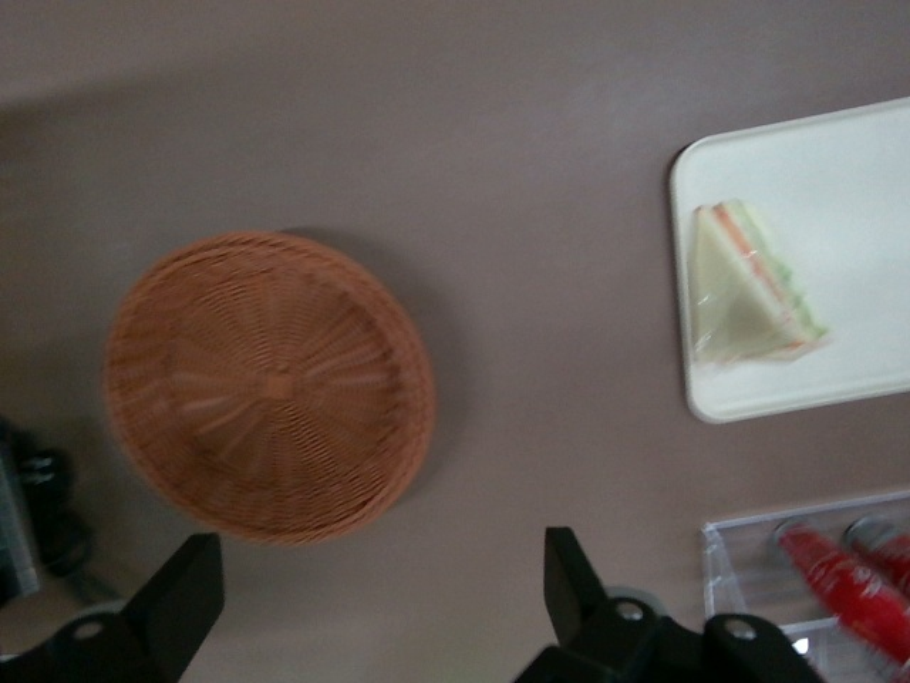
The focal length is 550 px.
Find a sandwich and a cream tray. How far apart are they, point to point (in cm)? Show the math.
Sandwich: at (750, 282), depth ≈ 50.0 cm
Cream tray: at (853, 187), depth ≈ 48.3 cm
Gap in the image plane ≈ 11.6 cm
Depth gap = 50.0 − 48.3 = 1.7 cm
Distance = √(gap in the image plane² + depth gap²) = √(11.6² + 1.7²) = 11.7 cm
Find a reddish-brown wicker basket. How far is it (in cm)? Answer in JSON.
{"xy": [268, 389], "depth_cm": 52.9}
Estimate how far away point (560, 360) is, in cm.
52.2
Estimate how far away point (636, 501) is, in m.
0.553
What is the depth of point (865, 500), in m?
0.544
